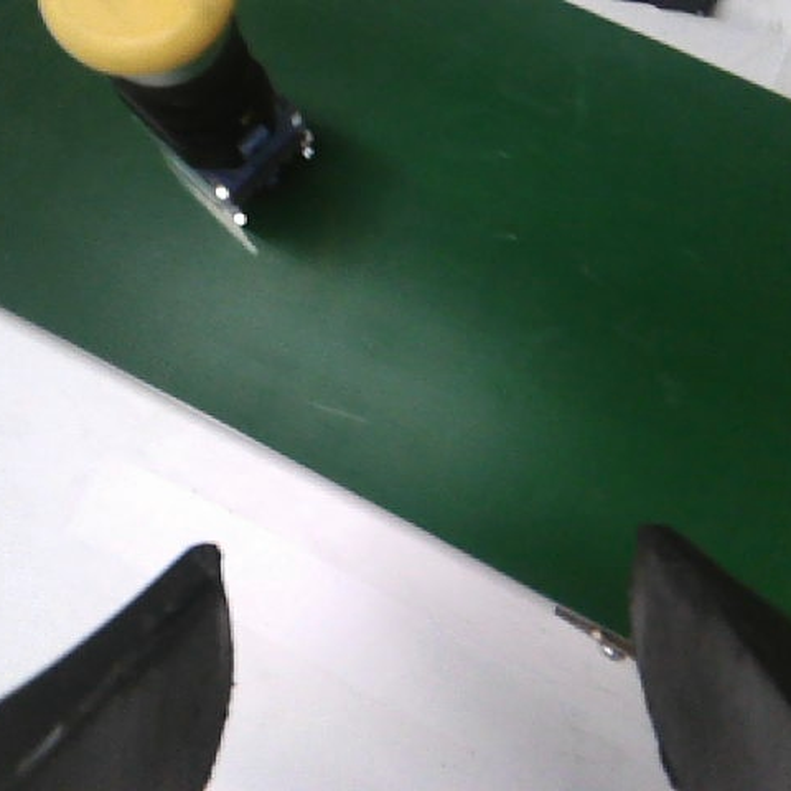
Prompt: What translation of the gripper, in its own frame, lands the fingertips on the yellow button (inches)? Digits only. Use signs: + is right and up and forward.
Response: -2.3, 3.0, 2.5

